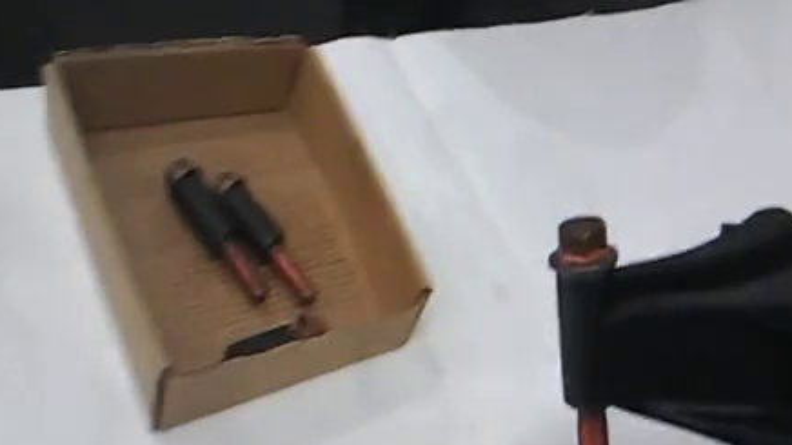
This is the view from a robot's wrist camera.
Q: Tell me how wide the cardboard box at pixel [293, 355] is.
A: 0.137 metres
